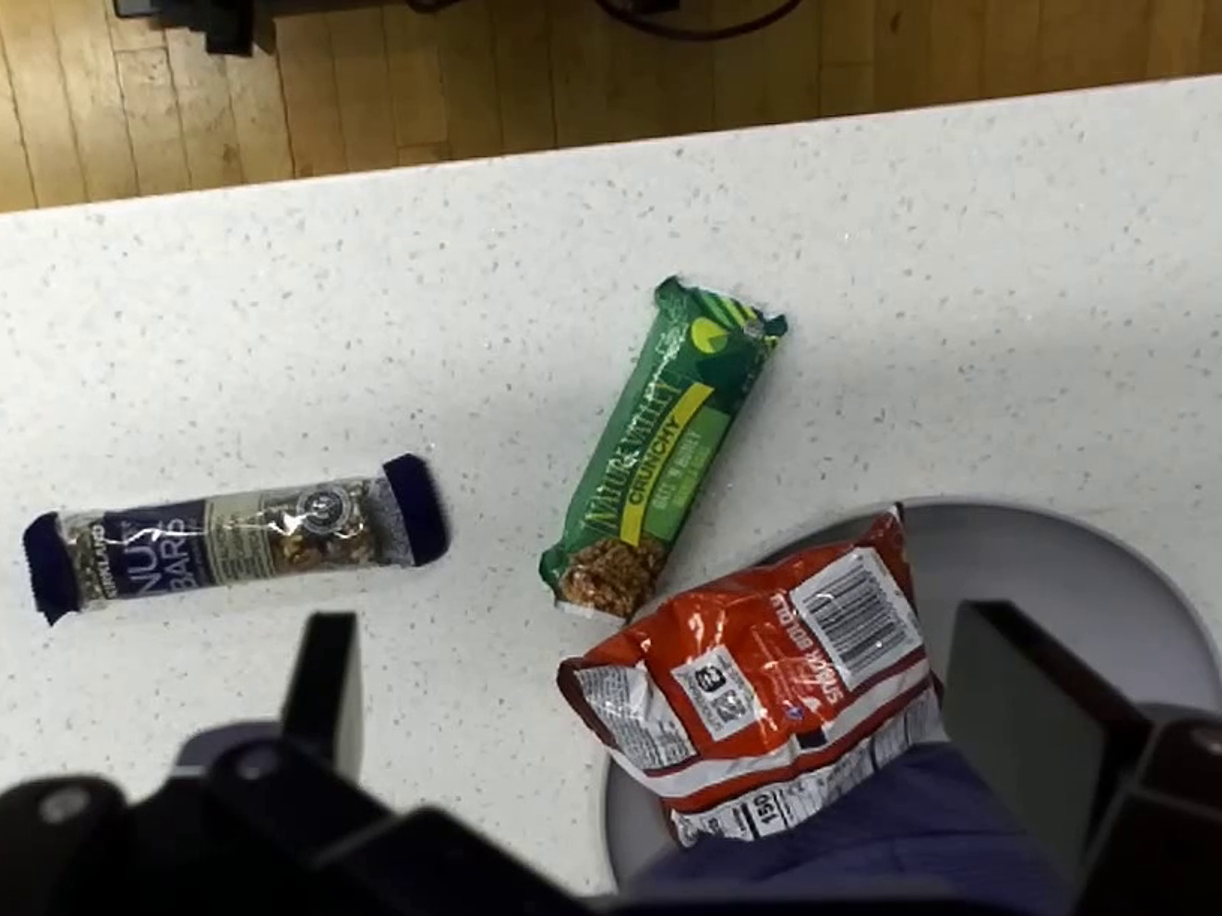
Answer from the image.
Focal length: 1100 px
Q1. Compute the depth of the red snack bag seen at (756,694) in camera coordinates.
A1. Roughly 38.3cm.

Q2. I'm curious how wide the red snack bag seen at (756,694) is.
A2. Roughly 11.4cm.

